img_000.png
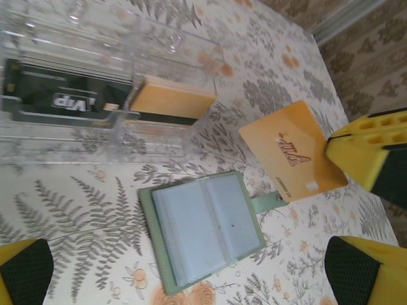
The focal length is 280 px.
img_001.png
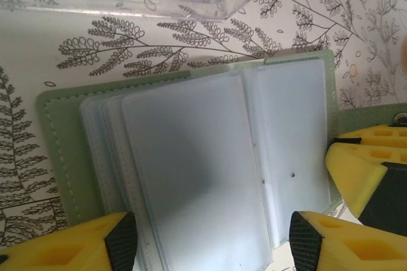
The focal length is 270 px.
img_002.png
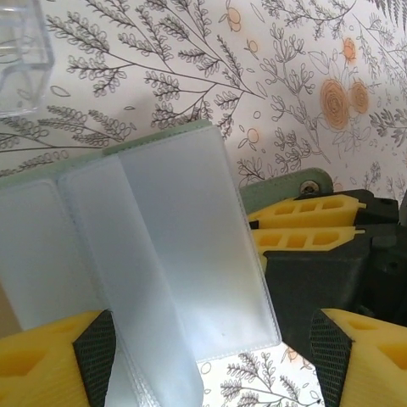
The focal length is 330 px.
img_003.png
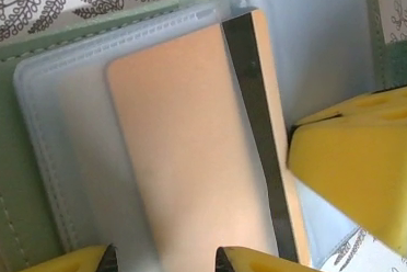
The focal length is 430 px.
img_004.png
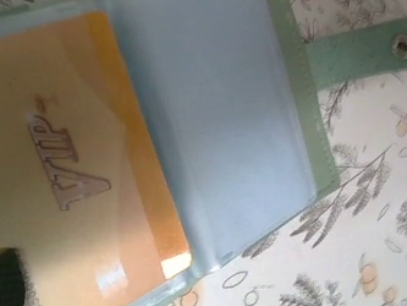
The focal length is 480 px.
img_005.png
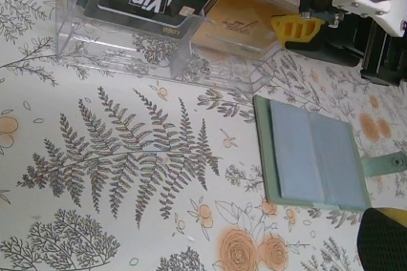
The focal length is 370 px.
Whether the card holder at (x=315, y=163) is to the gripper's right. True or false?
true
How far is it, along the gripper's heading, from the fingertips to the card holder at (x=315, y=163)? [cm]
About 23.2 cm.
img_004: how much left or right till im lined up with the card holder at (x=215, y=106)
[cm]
Maybe 0.3 cm left.
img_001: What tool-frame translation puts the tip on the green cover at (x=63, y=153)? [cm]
It needs 5.3 cm left, 2.3 cm up and 0.9 cm forward.
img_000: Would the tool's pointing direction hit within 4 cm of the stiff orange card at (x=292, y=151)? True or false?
false
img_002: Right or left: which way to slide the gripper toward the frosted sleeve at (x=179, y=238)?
Left, as far as I can tell.
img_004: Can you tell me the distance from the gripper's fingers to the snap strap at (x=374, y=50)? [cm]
15.8 cm, roughly.
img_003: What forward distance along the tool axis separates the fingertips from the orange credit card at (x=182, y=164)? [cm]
Around 2.1 cm forward.
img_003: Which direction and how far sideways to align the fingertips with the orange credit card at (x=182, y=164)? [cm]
That's 0.4 cm right.
